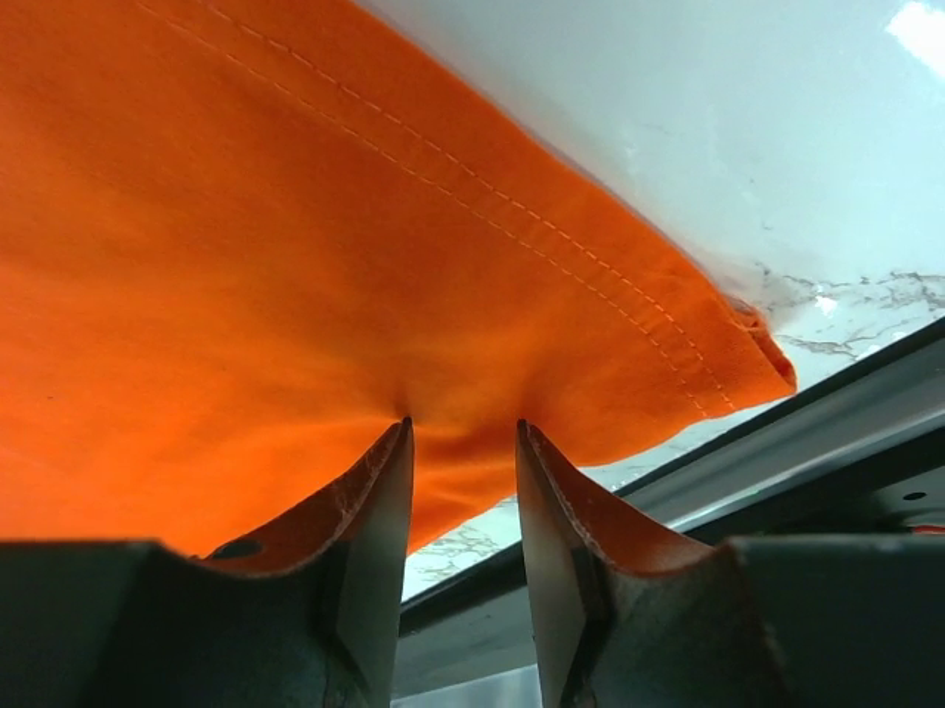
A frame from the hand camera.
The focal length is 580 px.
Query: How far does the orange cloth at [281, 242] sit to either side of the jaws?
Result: left by 3.6 centimetres
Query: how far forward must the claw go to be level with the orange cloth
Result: 1.1 centimetres
